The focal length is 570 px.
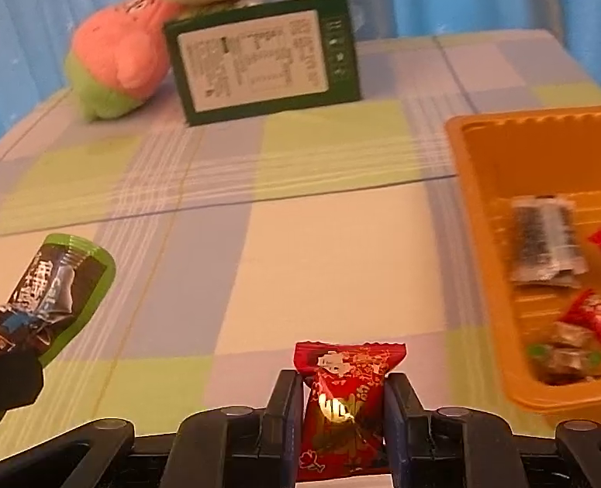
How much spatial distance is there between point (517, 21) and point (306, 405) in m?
0.83

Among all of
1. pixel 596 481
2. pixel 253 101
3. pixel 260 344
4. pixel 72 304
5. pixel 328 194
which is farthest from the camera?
pixel 253 101

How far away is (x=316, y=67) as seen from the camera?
602 millimetres

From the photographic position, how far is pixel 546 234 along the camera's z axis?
0.36 meters

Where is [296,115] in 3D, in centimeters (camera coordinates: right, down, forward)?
(-0.5, -13.8, 61.8)

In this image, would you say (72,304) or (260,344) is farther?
(260,344)

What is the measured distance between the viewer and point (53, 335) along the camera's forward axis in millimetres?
190

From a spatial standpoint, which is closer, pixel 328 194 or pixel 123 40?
pixel 328 194

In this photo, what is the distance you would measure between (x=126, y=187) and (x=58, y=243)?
364 millimetres

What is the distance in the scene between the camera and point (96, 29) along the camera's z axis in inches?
26.59

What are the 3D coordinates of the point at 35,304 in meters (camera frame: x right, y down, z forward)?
(-0.095, 0.021, 0.193)

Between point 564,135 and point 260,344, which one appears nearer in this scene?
point 260,344

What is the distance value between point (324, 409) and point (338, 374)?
1.1 centimetres

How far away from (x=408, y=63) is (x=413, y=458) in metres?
0.67

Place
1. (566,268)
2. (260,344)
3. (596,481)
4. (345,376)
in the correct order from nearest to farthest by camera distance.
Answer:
(596,481)
(345,376)
(566,268)
(260,344)

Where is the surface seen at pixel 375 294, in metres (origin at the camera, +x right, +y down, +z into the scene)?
(0.049, 0.033, 0.381)

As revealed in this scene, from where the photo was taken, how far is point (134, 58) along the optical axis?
2.115 ft

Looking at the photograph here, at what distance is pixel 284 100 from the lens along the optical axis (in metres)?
0.62

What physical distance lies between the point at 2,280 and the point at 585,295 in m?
0.46

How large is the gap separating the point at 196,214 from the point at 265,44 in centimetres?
21.3

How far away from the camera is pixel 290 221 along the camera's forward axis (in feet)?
1.52

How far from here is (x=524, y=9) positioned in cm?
77.3

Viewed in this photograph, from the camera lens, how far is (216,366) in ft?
1.16
